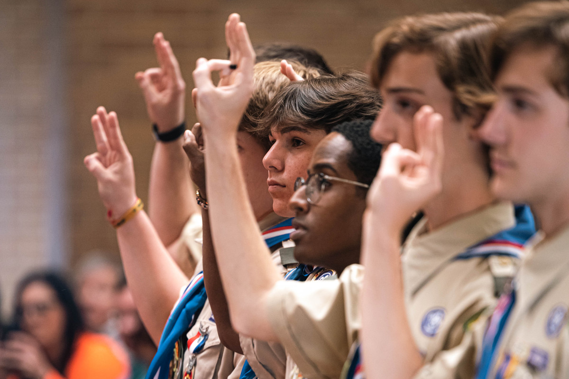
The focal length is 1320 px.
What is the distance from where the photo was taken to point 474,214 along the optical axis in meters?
2.18

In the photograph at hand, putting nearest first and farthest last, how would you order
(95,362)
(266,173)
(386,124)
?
(386,124), (266,173), (95,362)

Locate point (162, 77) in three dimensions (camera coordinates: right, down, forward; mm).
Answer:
(-467, -427, 5062)

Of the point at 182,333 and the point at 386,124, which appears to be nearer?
the point at 386,124

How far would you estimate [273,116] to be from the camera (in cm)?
338

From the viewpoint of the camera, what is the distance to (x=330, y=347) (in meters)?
2.47

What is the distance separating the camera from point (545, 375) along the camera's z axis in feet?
5.80

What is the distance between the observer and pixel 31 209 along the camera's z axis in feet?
37.2

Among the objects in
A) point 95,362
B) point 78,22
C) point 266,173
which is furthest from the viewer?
point 78,22

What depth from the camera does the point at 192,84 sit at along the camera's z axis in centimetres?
1026

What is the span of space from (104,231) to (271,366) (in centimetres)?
785

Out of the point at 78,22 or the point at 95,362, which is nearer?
the point at 95,362

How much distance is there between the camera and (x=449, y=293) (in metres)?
2.10

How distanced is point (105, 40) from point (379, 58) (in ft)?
28.3

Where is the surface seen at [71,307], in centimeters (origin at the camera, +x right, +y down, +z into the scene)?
(-127, 70, 791)

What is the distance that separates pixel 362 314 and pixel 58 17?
946cm

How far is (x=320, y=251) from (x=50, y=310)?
17.8 ft

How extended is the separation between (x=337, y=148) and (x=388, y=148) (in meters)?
0.51

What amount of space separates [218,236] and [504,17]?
69cm

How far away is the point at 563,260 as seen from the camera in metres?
1.87

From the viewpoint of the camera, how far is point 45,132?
11336mm

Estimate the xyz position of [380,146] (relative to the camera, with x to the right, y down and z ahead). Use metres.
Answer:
(0.20, -0.09, 2.82)

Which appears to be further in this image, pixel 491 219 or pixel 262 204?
pixel 262 204
